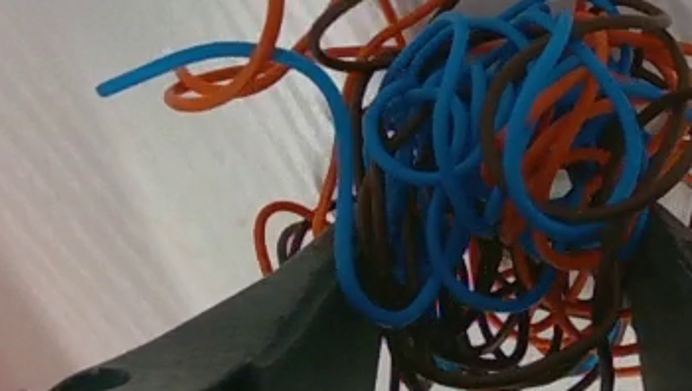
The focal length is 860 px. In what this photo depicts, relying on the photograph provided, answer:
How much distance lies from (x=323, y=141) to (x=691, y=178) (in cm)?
7.1

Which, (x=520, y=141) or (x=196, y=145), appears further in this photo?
(x=196, y=145)

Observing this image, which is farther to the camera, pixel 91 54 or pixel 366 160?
pixel 91 54

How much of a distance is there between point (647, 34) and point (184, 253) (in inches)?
4.28

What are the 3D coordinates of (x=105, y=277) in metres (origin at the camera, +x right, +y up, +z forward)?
(-0.050, -0.017, 0.199)

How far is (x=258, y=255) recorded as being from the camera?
0.185 metres

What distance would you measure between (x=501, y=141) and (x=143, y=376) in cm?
5.6

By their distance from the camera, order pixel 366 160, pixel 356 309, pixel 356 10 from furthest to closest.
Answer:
pixel 356 10, pixel 366 160, pixel 356 309

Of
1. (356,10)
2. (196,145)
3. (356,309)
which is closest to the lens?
(356,309)

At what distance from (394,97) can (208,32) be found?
5.4cm

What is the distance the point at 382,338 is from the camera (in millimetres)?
114

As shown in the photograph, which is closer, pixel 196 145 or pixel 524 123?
pixel 524 123

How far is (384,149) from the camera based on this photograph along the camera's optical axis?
0.399 feet

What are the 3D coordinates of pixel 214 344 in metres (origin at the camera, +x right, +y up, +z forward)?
(-0.012, -0.015, 0.090)

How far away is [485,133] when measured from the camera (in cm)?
11.3

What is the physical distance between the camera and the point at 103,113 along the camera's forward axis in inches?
7.01

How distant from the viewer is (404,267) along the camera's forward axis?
0.123m

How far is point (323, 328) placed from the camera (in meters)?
0.093

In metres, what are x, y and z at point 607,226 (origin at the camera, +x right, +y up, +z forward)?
(0.037, -0.005, 0.119)

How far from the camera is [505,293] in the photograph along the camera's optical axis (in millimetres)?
132

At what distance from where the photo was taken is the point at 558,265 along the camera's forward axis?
0.119 metres

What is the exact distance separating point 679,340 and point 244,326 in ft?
0.148
